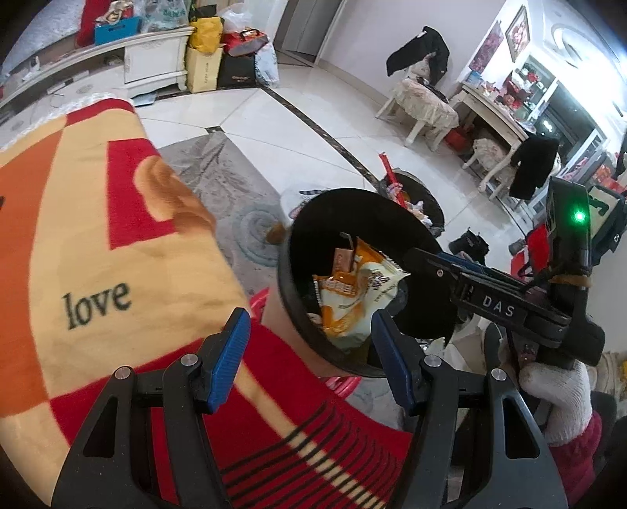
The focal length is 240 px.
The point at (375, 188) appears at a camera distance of 1.183 metres.
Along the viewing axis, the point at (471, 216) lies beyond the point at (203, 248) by 1.363 metres.
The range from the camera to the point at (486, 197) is 1.907 metres.
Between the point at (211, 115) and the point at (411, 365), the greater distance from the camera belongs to the point at (211, 115).
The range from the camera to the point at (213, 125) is 1.054 metres.
